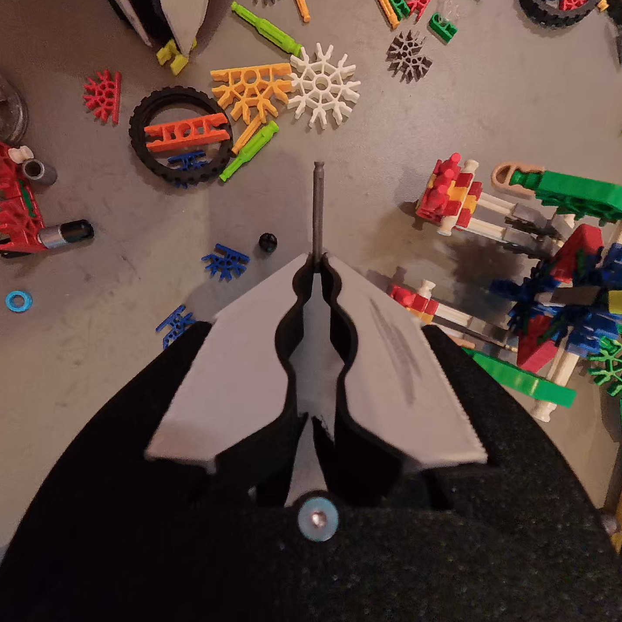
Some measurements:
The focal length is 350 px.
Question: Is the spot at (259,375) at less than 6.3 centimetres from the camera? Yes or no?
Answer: No

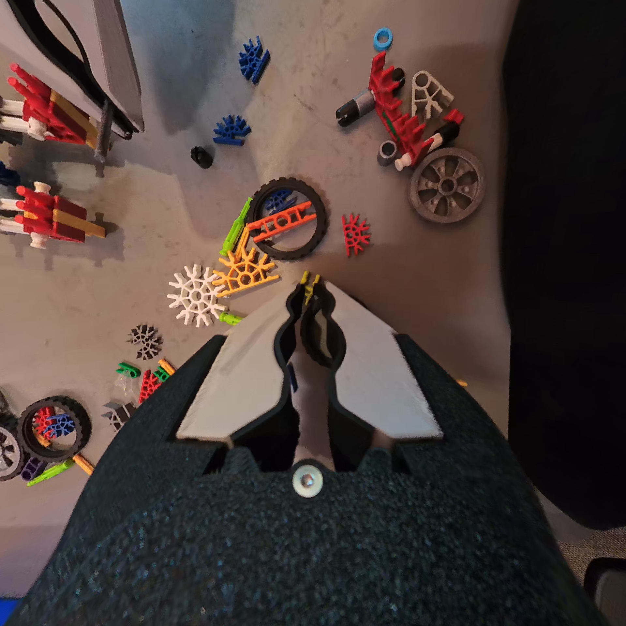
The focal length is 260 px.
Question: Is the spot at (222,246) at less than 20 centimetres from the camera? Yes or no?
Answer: Yes

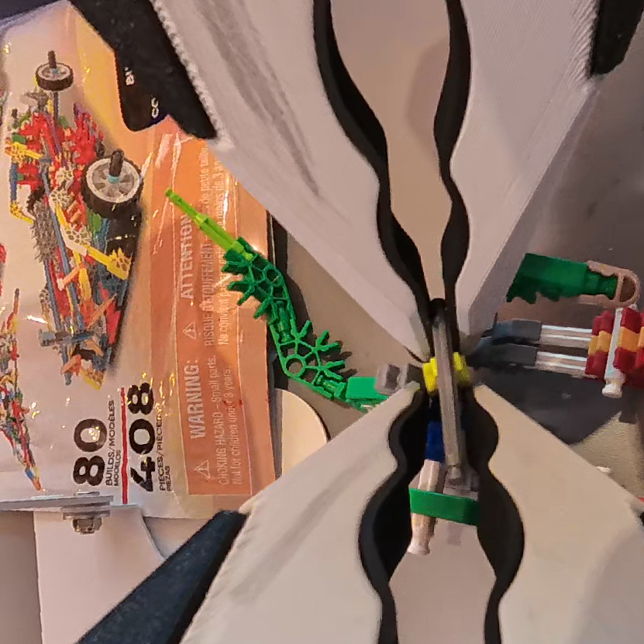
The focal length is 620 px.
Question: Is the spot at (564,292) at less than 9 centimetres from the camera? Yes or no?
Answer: No

